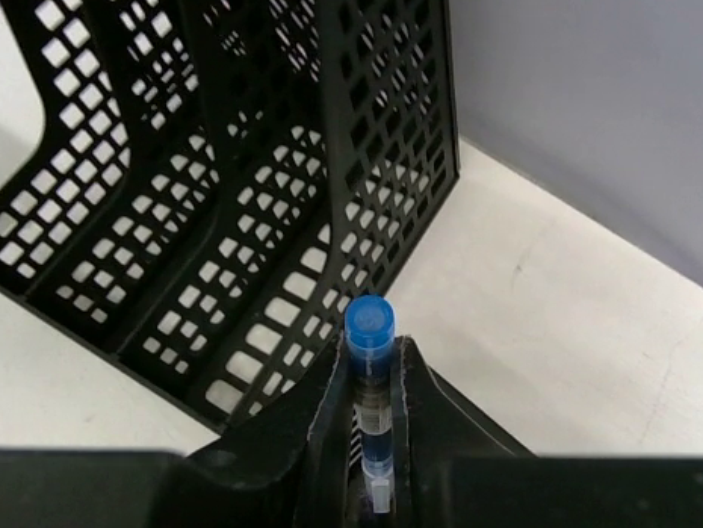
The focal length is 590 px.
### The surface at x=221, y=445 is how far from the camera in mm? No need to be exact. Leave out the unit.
83

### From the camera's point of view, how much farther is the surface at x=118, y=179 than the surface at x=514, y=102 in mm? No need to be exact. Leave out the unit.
94

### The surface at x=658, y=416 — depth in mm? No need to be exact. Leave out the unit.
350

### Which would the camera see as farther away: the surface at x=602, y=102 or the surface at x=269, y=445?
surface at x=602, y=102

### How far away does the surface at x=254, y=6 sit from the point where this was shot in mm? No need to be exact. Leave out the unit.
335

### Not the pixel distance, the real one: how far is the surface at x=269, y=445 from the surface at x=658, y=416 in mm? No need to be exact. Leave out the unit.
343

